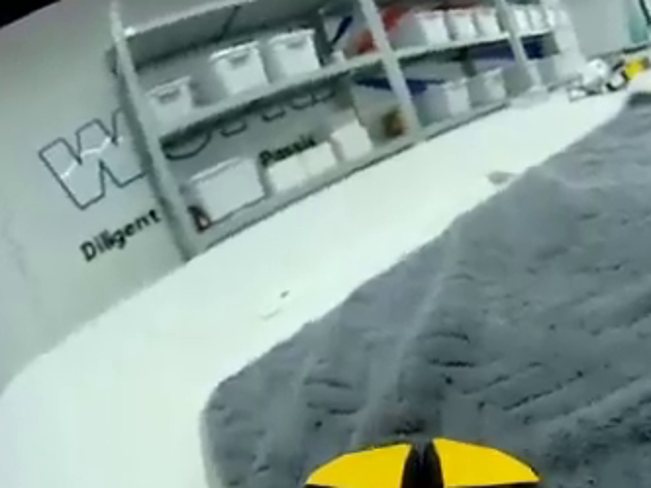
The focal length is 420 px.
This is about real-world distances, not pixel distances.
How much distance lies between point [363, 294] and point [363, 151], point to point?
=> About 251 cm.
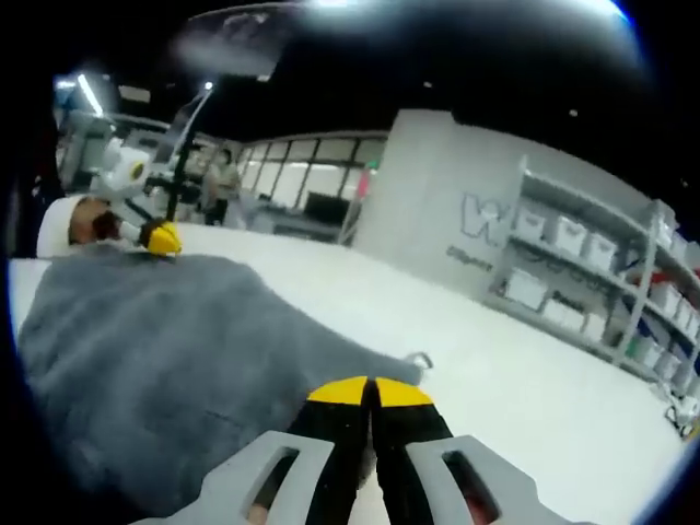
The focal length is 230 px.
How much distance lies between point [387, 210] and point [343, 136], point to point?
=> About 223 cm.
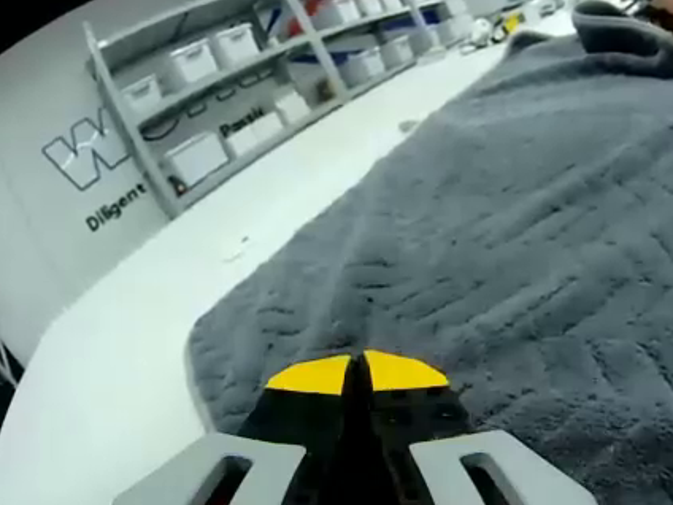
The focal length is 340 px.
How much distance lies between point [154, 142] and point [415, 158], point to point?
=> About 251 cm.
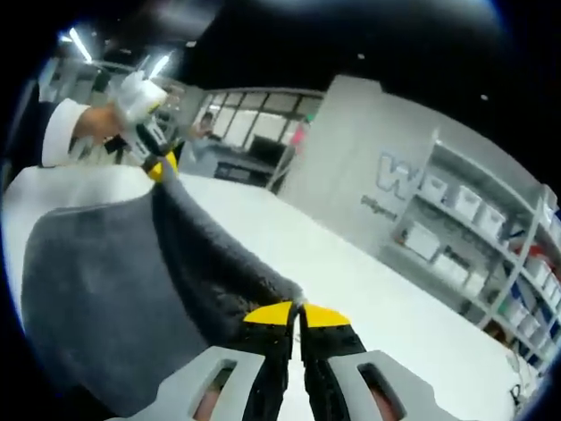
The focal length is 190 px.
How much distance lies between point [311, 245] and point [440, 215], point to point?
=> About 215 cm.
